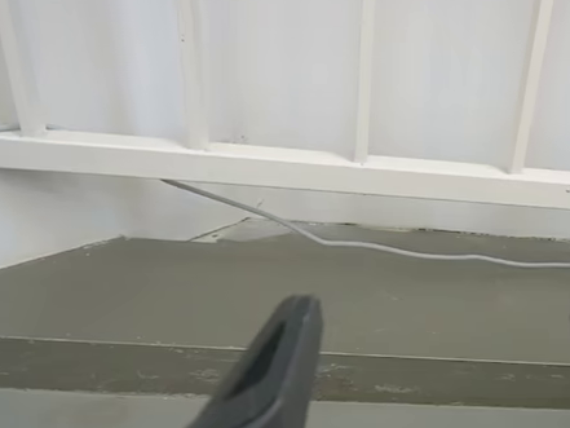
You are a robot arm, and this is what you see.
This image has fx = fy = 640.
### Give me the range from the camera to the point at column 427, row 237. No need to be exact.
I'd say 99 cm.

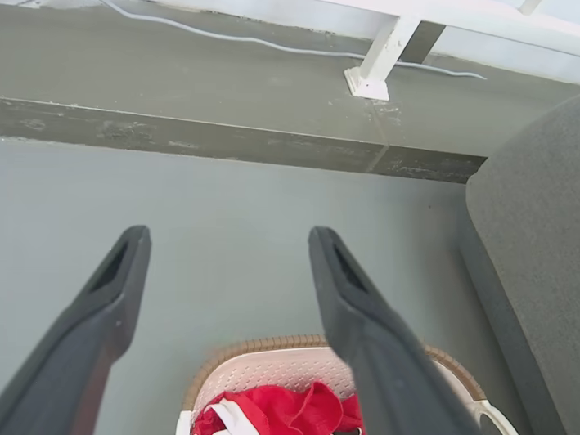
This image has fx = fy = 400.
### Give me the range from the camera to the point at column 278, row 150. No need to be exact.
I'd say 65 cm.

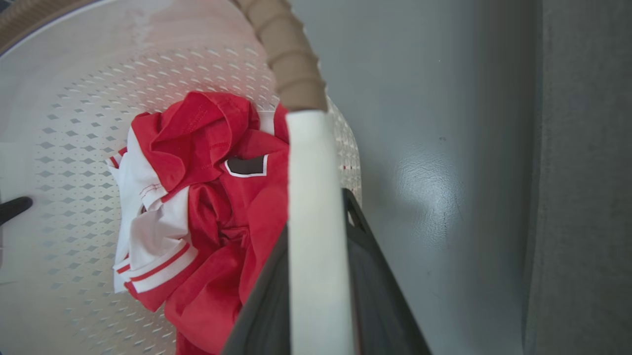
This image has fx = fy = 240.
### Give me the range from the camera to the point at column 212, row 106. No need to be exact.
I'd say 19 cm.

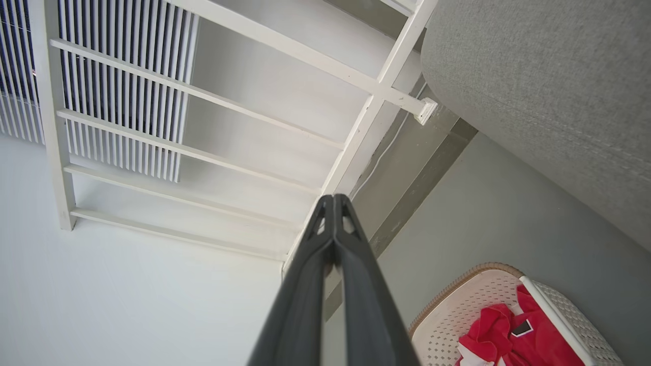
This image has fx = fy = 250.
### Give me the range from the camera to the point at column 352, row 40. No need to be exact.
I'd say 84 cm.

